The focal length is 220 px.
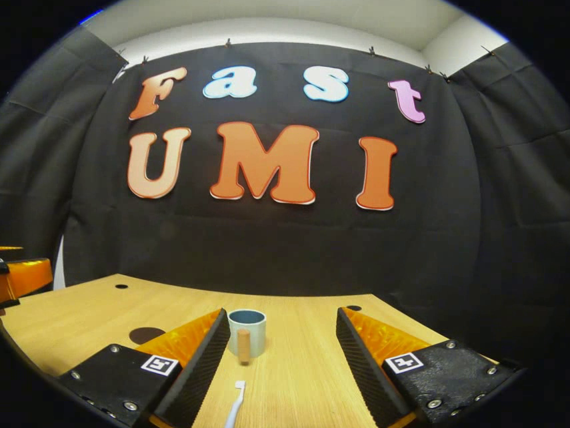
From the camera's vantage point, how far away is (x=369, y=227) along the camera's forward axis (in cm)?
69.7

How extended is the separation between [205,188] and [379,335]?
684mm

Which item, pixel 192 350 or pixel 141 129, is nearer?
pixel 192 350

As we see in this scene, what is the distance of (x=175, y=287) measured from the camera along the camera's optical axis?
2.162ft

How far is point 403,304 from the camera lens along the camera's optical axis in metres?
0.70

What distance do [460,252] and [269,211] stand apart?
0.87 meters

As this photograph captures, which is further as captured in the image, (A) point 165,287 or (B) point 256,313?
(A) point 165,287

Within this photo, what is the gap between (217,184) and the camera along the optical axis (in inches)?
26.40

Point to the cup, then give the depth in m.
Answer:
(247, 332), 0.300 m

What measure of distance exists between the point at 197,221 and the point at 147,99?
0.67 metres

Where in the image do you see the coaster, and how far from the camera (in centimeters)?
(147, 335), 32.1 centimeters

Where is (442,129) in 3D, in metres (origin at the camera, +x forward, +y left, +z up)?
(0.689, -0.714, 0.441)

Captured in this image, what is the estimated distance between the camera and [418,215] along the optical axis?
0.70m

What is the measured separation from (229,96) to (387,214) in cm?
76.0

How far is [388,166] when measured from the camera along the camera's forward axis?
27.02 inches

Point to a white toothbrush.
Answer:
(233, 413)

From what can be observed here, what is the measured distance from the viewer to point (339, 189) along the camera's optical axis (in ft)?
2.26

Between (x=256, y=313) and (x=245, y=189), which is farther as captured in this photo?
(x=245, y=189)

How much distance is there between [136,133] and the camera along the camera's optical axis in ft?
2.12

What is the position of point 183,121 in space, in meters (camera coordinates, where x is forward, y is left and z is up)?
(0.662, 0.376, 0.398)
